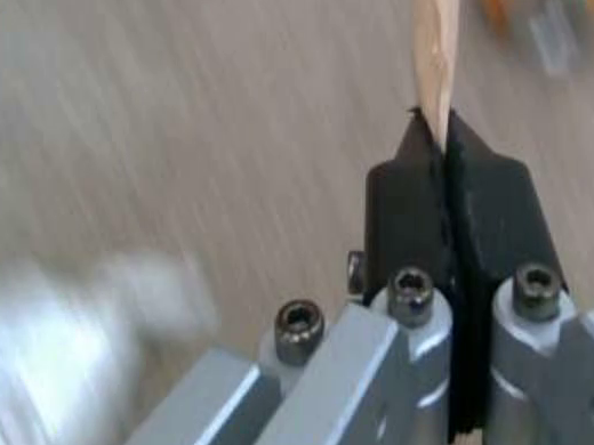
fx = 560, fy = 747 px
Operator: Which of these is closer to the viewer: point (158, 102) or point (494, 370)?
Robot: point (494, 370)
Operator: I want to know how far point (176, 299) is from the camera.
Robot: approx. 10.9 inches
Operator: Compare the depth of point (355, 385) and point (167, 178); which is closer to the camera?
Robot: point (355, 385)
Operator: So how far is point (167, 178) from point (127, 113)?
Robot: approx. 1.8 inches
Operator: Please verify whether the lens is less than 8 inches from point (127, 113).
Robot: no
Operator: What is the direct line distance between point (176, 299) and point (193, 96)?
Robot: approx. 4.0 inches
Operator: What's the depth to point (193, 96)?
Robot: approx. 13.3 inches
